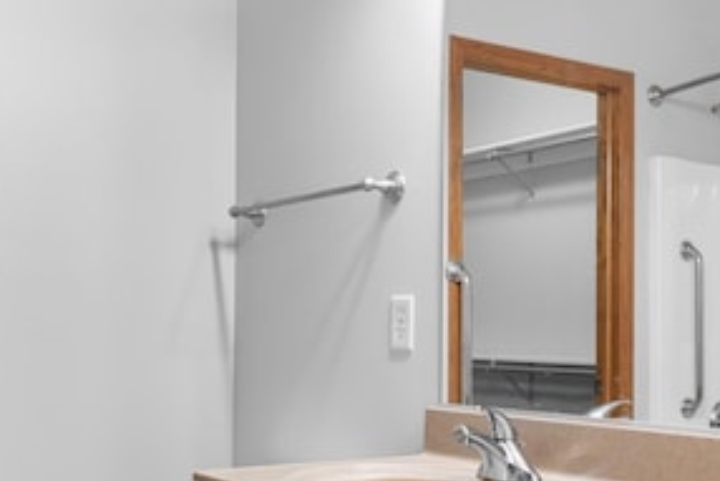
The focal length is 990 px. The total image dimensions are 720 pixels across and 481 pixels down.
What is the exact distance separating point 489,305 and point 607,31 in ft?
1.84

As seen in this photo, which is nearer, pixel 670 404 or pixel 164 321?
pixel 670 404

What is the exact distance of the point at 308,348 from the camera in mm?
2378

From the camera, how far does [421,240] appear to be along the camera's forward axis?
81.4 inches

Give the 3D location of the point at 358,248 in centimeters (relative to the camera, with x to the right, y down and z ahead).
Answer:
(0, 2, 222)

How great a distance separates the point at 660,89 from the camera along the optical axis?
1.64m

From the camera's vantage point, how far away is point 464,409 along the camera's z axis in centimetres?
194

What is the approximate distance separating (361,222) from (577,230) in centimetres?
56

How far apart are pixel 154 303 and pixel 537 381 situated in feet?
3.66

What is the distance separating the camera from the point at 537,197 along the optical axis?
191cm

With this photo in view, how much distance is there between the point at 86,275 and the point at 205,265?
332mm

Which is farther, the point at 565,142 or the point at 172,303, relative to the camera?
the point at 172,303

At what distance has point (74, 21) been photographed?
8.08 feet

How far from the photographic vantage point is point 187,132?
2635 mm

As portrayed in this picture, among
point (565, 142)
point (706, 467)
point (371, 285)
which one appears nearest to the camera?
point (706, 467)

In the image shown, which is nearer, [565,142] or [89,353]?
[565,142]

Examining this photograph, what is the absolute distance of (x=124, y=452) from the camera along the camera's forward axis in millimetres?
2482

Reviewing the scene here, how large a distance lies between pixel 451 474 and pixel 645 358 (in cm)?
39

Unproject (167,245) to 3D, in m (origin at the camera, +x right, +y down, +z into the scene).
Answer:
(-0.51, 0.01, 2.58)

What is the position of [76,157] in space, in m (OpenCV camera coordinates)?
(-0.71, -0.21, 2.45)

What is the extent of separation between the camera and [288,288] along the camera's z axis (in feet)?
8.07

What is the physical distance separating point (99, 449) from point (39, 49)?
3.28 ft

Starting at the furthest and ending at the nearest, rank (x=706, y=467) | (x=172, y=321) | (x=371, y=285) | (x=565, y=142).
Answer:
1. (x=172, y=321)
2. (x=371, y=285)
3. (x=565, y=142)
4. (x=706, y=467)
